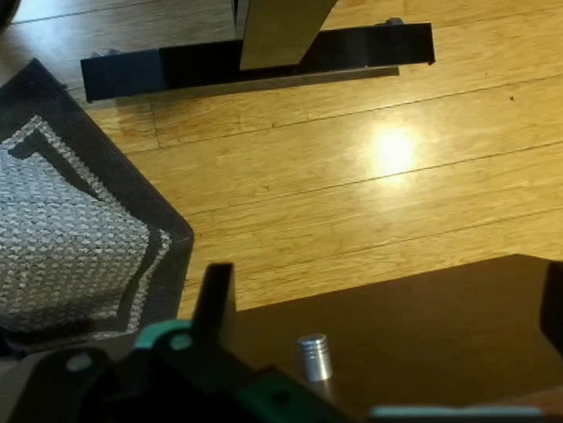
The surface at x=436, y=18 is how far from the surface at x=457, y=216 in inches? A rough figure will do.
16 inches
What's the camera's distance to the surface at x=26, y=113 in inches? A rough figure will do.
44 inches
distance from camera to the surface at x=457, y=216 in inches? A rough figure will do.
48 inches
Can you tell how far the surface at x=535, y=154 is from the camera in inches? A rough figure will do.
47 inches
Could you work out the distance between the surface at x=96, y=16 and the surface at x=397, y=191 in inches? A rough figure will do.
28 inches
